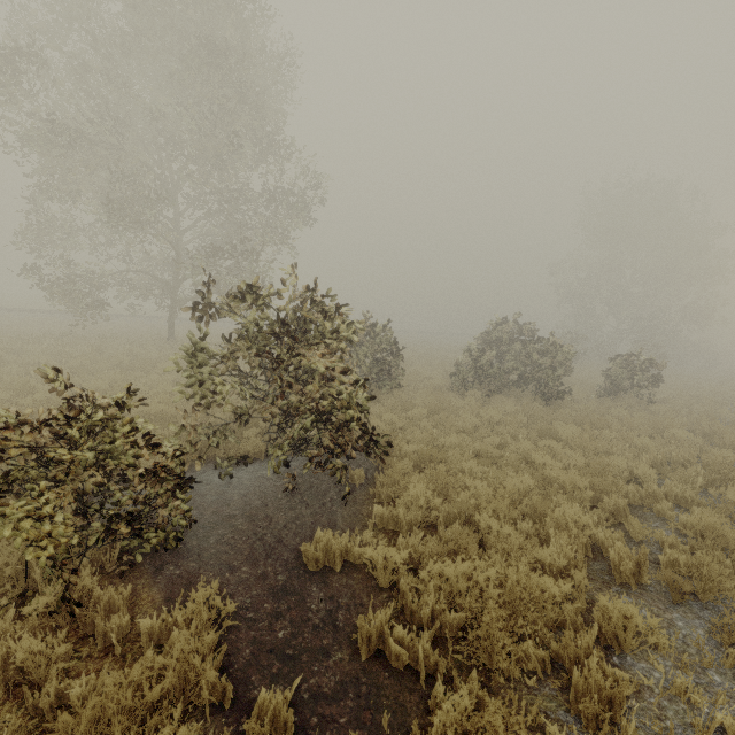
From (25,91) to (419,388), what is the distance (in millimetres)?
17344

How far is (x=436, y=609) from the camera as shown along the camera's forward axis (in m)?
3.87

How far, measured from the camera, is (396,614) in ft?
13.4

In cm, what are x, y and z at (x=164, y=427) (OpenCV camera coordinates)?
(-452, 134, 819)

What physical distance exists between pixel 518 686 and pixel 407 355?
2367 cm

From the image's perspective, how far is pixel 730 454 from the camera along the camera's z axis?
888 cm

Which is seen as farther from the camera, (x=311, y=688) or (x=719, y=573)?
(x=719, y=573)

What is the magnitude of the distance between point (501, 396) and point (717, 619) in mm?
10728

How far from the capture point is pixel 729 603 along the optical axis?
4.47m

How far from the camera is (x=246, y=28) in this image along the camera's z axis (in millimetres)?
16906

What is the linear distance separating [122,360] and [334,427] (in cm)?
1196

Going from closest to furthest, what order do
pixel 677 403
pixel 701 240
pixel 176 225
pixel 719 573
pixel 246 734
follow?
pixel 246 734, pixel 719 573, pixel 677 403, pixel 176 225, pixel 701 240

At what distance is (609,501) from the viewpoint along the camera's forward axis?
660cm

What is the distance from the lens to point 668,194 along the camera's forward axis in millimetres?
34969

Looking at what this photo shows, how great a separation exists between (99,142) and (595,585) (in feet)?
73.5

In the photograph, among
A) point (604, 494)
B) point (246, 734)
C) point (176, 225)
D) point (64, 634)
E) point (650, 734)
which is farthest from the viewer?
point (176, 225)

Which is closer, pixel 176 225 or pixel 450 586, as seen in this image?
pixel 450 586

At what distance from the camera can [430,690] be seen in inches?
129

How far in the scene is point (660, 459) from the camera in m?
8.80

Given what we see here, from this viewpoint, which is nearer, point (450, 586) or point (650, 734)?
point (650, 734)
